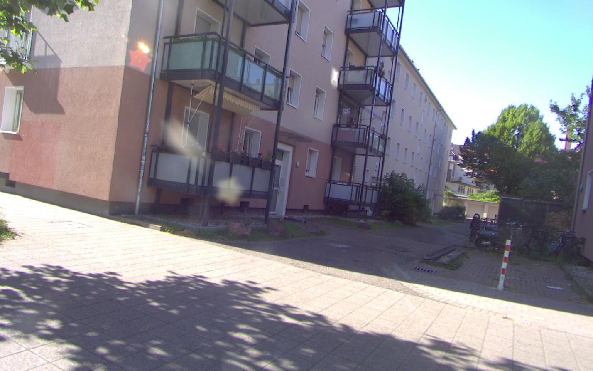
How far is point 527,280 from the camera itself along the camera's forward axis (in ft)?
31.1

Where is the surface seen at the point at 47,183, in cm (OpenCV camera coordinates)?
(-698, -5, 1119)

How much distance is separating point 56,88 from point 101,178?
322cm

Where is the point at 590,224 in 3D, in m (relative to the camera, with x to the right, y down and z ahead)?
(9.19, 1.19, 13.26)

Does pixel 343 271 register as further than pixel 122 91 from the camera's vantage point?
No

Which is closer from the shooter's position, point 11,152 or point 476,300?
point 476,300

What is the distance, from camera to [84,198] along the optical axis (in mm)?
10718

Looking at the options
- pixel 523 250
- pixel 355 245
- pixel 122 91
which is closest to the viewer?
pixel 122 91

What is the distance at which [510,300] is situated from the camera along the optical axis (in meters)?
7.13

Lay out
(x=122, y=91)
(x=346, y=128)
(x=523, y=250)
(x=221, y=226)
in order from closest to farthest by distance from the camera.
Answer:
(x=122, y=91) → (x=221, y=226) → (x=523, y=250) → (x=346, y=128)

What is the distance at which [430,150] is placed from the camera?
152ft

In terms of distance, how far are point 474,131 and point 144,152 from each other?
153 feet

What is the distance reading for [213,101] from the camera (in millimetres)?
11715

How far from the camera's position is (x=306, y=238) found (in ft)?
39.6

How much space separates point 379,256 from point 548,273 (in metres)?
4.69

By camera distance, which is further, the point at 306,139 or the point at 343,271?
the point at 306,139

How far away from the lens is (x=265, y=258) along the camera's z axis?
318 inches

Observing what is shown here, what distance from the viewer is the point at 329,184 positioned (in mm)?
21383

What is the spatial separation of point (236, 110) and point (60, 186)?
5.38m

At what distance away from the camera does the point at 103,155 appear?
33.3 ft

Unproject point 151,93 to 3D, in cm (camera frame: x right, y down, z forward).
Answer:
(-381, -232, 1067)

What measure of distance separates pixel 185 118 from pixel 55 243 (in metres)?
6.20

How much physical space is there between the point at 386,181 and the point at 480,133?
23.8 metres
